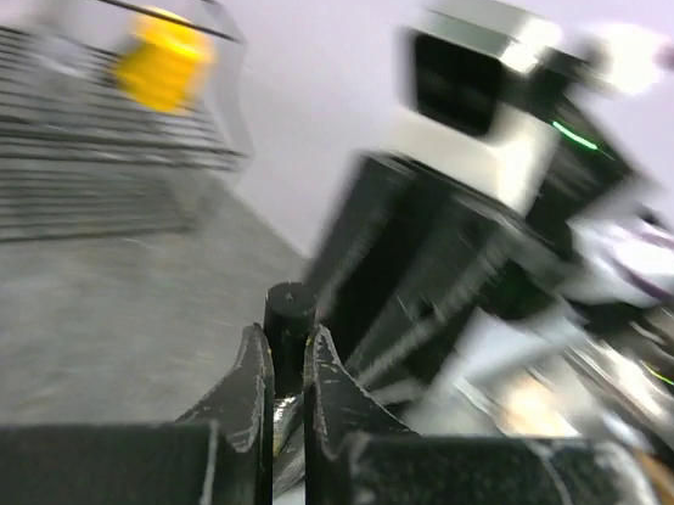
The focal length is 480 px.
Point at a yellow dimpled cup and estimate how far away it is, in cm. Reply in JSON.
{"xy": [166, 63], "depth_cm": 55.3}
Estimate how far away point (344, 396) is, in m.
0.09
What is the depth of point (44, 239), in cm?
55.2
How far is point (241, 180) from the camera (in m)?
0.85
